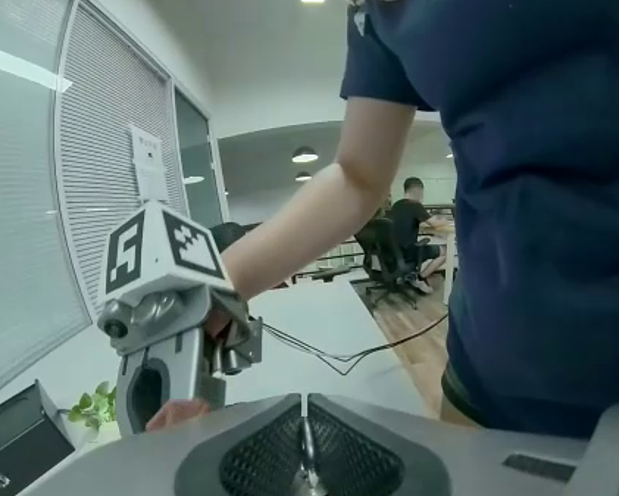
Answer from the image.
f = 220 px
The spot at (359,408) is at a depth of 81mm.
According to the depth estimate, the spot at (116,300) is 119mm from the camera.
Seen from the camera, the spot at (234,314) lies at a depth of 152mm.
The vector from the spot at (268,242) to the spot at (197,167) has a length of 2292mm.
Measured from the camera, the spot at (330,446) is 74mm away.
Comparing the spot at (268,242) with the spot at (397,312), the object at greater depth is the spot at (397,312).
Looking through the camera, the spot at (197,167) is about 2090mm away.
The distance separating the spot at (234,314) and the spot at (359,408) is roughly 108mm.
